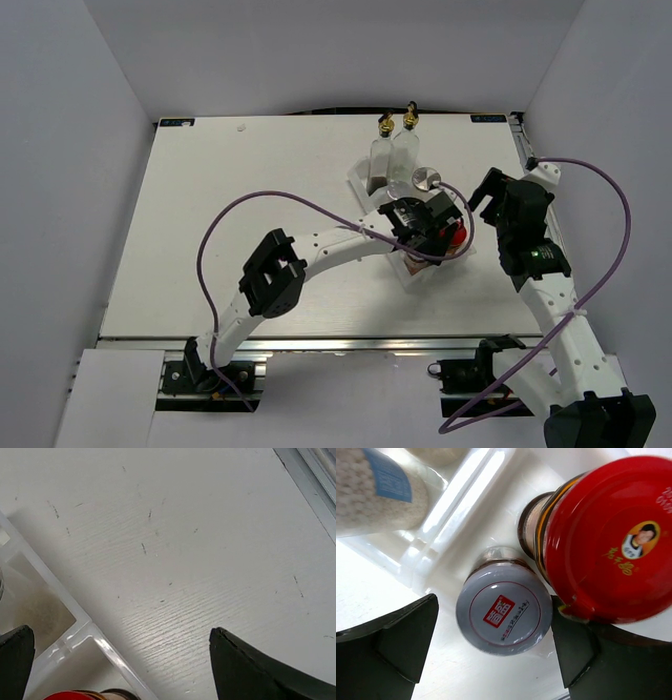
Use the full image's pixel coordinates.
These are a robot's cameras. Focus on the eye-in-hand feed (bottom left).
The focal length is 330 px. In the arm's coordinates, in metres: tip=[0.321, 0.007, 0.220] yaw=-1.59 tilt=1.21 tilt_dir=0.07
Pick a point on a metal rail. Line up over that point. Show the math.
Metal rail: pixel (335, 509)
Going straight down, the gripper lands at: (177, 672)
Error right in the picture ≈ 0.186 m
Error up in the picture ≈ 0.181 m
Picture right, in the arm's axes = (cos(yaw), sin(yaw)) = (cos(-1.59), sin(-1.59)) = (-0.019, -1.000)
Picture up, in the arm's axes = (-sin(yaw), cos(yaw)) = (1.000, -0.019)
Move = error right · picture right + error up · picture up = 0.186 · (-0.019, -1.000) + 0.181 · (1.000, -0.019) = (0.177, -0.189) m
Goal = tip + move = (0.321, 0.007) + (0.177, -0.189) = (0.498, -0.182) m
Distance to move = √(0.177² + (-0.189)²) = 0.259 m
Already lined up (within 0.02 m)? 0.259 ≥ 0.02, so no
